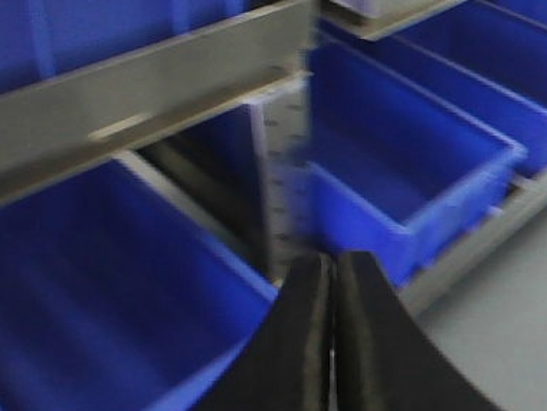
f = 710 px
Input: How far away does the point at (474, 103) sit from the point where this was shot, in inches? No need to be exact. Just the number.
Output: 58
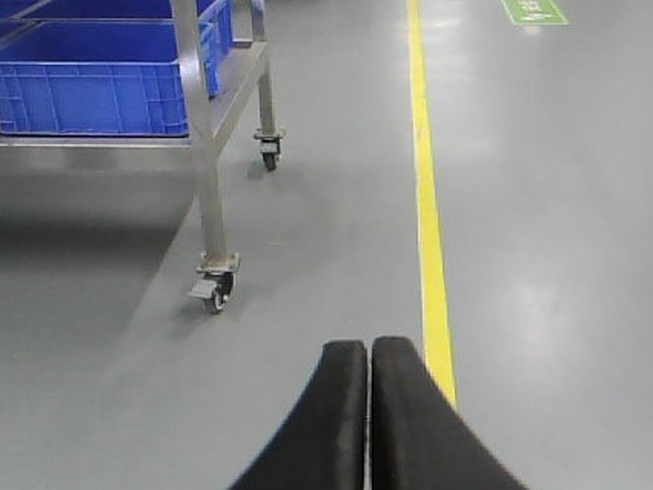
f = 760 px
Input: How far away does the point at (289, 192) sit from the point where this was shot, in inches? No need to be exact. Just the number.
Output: 87
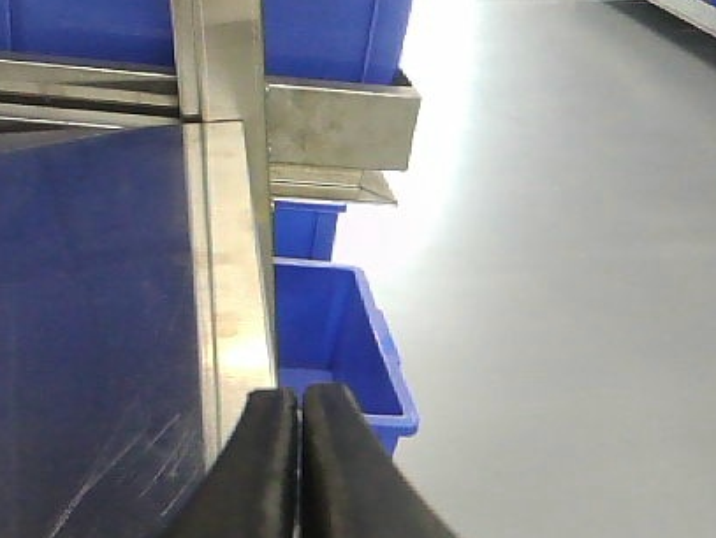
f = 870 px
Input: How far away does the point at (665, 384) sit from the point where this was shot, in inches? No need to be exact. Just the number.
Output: 64
